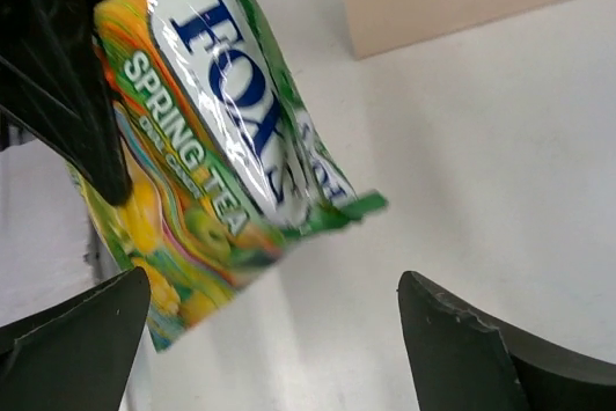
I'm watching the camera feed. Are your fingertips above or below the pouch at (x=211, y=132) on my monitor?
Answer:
below
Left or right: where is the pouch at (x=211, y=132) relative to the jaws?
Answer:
left
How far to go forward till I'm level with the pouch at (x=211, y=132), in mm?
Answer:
45
